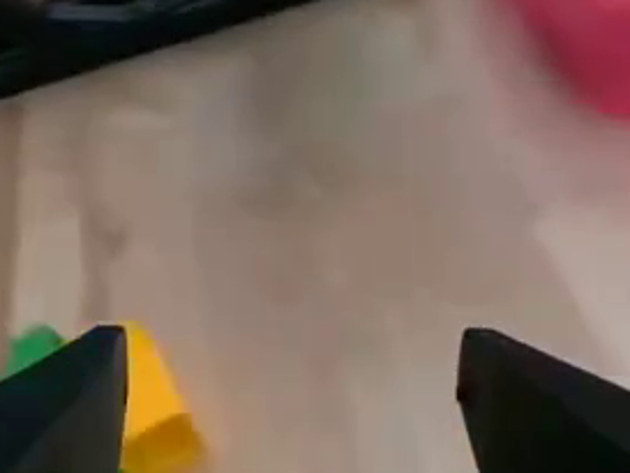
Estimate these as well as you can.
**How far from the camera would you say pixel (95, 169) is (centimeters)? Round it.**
40cm

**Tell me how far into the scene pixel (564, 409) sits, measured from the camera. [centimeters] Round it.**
8cm

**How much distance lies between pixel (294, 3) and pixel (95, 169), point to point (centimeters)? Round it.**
17cm

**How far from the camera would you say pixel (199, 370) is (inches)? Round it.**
12in

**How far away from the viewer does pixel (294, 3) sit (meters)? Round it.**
0.47m

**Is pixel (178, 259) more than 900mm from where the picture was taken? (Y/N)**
N

